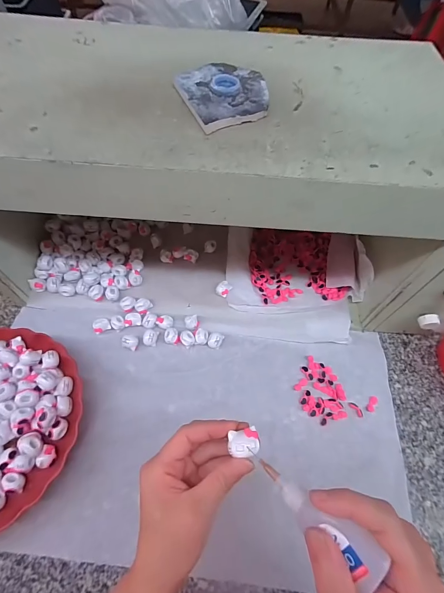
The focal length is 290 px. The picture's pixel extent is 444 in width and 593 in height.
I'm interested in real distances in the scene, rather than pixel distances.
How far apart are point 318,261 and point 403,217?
0.853ft

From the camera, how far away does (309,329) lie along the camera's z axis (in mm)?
478

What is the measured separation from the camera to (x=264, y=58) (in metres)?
0.34

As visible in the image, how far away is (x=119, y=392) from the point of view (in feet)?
1.38

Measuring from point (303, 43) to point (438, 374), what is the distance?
513 millimetres

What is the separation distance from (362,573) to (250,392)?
274mm

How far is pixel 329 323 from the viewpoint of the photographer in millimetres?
479

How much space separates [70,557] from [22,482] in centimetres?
10.2

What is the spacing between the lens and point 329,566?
167mm

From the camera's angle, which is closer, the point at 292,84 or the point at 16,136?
the point at 16,136

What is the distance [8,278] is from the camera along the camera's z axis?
17.08 inches

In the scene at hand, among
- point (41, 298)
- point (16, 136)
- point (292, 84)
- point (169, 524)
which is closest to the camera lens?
point (169, 524)

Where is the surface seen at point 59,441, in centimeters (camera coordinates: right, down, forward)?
(-21.3, 19.0, 38.3)

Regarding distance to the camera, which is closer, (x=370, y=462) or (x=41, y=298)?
(x=370, y=462)

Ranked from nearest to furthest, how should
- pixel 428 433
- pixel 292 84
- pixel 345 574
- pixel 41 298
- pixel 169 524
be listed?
pixel 345 574 < pixel 169 524 < pixel 292 84 < pixel 428 433 < pixel 41 298

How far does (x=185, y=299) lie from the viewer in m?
0.49

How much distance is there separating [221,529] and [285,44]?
1.996 feet

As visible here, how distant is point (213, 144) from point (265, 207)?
0.07m

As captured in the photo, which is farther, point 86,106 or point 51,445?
point 51,445

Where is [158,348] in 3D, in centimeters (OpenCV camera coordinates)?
(-10.1, 8.2, 46.1)

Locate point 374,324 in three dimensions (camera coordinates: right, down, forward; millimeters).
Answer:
(243, 45, 466)

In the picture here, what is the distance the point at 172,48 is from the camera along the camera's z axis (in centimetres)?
34.2

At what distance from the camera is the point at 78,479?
1.203ft
